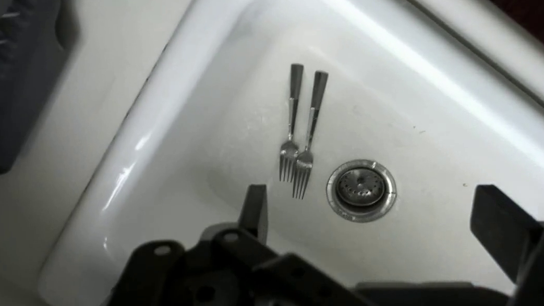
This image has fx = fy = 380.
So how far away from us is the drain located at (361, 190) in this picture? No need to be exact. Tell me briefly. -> Roughly 62 centimeters from the viewpoint.
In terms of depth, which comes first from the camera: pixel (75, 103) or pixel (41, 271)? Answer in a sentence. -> Pretty sure it's pixel (75, 103).
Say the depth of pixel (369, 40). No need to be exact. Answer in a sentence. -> Pixel (369, 40) sits about 39 centimeters away.
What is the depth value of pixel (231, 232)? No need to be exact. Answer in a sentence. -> It's roughly 12 centimeters from the lens.
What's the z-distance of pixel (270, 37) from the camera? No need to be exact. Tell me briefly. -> Maybe 54 centimeters.
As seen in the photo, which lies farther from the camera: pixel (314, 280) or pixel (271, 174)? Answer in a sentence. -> That would be pixel (271, 174).
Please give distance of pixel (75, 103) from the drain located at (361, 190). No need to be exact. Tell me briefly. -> Close to 42 centimeters.
